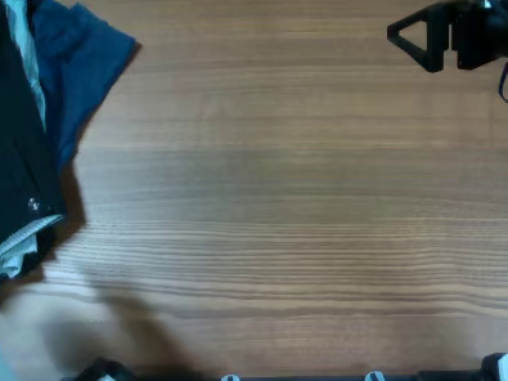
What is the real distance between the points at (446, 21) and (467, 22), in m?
0.020
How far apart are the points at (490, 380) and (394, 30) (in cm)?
42.7
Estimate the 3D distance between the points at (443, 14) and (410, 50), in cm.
6.1
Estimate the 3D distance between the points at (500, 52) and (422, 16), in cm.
8.5
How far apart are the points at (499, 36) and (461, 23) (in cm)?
3.9
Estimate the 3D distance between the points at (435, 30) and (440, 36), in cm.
0.8
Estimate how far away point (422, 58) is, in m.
0.599
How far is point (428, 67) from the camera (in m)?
0.592
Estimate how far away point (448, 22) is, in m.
0.573
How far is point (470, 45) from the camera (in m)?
0.571
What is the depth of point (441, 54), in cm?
58.9
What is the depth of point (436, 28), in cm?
56.7
